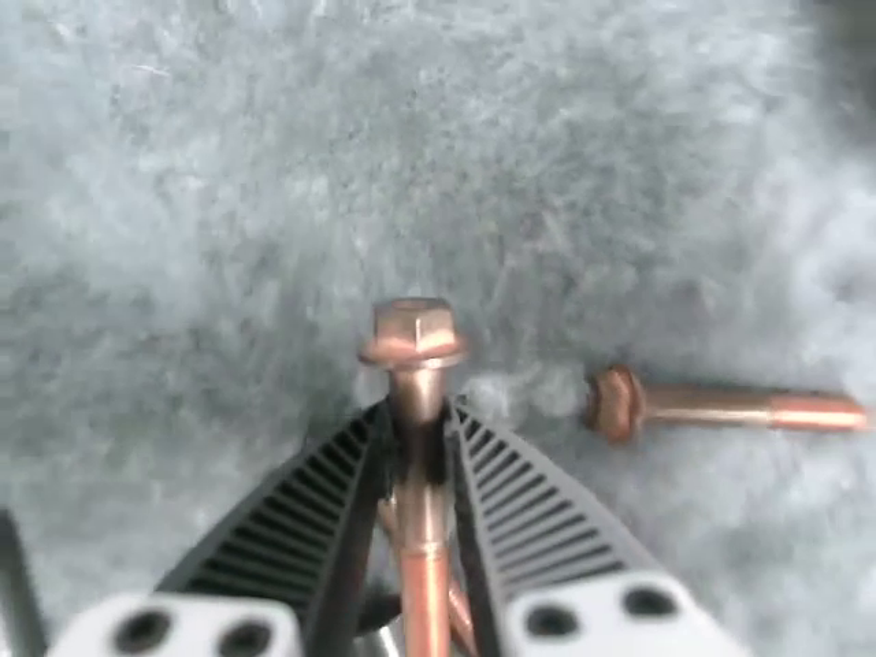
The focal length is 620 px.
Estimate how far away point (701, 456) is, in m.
0.156
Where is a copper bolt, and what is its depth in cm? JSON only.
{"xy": [624, 404], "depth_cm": 14.3}
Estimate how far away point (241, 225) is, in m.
0.150
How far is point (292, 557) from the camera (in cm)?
8.7
